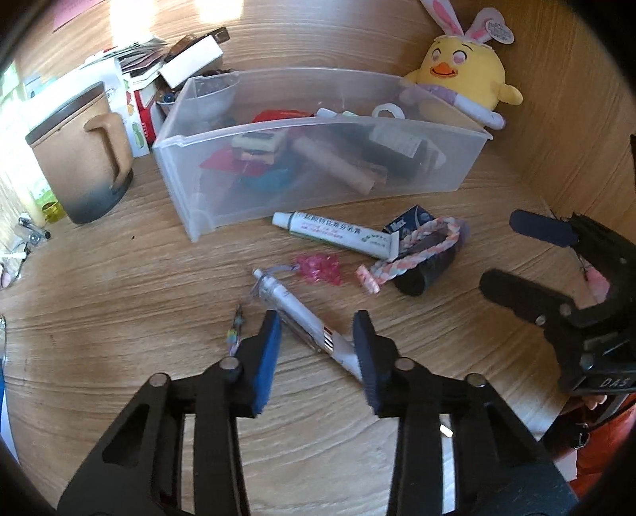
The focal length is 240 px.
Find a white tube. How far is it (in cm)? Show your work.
Position in the image: (372, 242)
Opposite edges: (272, 221), (398, 247)
Size in the image = sqrt((398 - 272)^2 + (247 - 221)^2) = 129 px
Real size ≈ 8.5 cm
Depth = focal length * real size / size in the image = 240 * 8.5 / 129 = 15.8 cm
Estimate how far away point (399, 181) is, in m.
0.18
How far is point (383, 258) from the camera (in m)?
0.15
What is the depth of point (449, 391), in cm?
6.1
